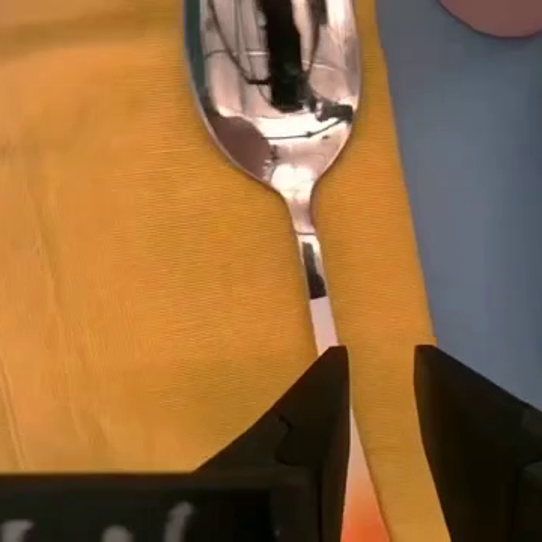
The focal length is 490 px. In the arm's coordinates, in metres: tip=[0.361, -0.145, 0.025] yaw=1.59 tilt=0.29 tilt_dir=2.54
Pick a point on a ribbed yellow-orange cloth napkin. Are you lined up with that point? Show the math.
Ribbed yellow-orange cloth napkin: at (92, 249)
Going straight down, the gripper lands at: (352, 332)
Offset right in the image ≈ -0.068 m
Offset up in the image ≈ 0.024 m
Image right, in the arm's axes = (cos(yaw), sin(yaw)) = (cos(1.59), sin(1.59)) = (-0.019, 1.000)
Image up, in the arm's axes = (-sin(yaw), cos(yaw)) = (-1.000, -0.019)
Move = offset right * image right + offset up * image up = -0.068 * (-0.019, 1.000) + 0.024 * (-1.000, -0.019) = (-0.023, -0.068) m
New position = tip + move = (0.361, -0.145) + (-0.023, -0.068) = (0.338, -0.213) m
Length of the move = sqrt((-0.023)^2 + (-0.068)^2) = 0.072 m
Lined up (within 0.02 m)? 0.072 >= 0.02, so no
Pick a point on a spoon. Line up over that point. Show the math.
Spoon: at (300, 98)
Going straight down, the gripper lands at: (352, 332)
Offset right in the image ≈ -0.014 m
Offset up in the image ≈ 0.062 m
Image right, in the arm's axes = (cos(yaw), sin(yaw)) = (cos(1.59), sin(1.59)) = (-0.019, 1.000)
Image up, in the arm's axes = (-sin(yaw), cos(yaw)) = (-1.000, -0.019)
Move = offset right * image right + offset up * image up = -0.014 * (-0.019, 1.000) + 0.062 * (-1.000, -0.019) = (-0.062, -0.015) m
New position = tip + move = (0.361, -0.145) + (-0.062, -0.015) = (0.299, -0.160) m
Length of the move = sqrt((-0.062)^2 + (-0.015)^2) = 0.064 m
Lined up already (within 0.02 m)? 0.064 >= 0.02, so no
